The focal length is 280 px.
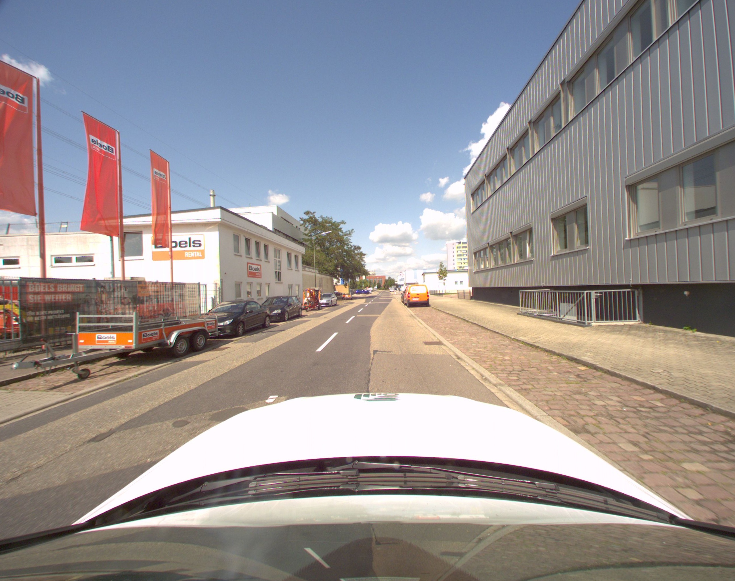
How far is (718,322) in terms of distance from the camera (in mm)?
6176

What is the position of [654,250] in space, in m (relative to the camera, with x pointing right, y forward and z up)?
(7.43, 7.24, 0.99)

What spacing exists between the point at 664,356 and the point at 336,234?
138ft

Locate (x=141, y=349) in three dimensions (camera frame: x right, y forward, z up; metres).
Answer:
(-5.27, 6.29, -1.36)

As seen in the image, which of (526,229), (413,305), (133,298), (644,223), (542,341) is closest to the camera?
(542,341)

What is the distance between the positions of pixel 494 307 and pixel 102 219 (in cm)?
1830

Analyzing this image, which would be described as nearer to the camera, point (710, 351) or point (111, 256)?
point (710, 351)

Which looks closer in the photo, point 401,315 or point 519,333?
point 519,333

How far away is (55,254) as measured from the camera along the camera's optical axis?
16043 millimetres

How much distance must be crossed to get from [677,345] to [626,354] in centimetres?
138

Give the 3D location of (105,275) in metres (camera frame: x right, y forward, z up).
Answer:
(-15.54, 16.00, 0.78)

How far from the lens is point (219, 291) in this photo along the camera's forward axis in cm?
1569

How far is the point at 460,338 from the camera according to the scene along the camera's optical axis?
878cm

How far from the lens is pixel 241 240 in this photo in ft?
62.1

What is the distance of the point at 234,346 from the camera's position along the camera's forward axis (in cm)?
931

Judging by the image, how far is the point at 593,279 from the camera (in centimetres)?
948

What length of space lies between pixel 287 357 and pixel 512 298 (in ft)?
47.5

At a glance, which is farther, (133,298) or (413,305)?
(413,305)

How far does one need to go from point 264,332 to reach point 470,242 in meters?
18.6

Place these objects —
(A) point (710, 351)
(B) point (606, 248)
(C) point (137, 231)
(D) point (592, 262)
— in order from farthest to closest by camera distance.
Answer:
(C) point (137, 231) > (D) point (592, 262) > (B) point (606, 248) > (A) point (710, 351)

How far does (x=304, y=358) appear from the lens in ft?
22.0

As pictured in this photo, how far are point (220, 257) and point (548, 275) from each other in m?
17.0

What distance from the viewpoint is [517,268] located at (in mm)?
15236
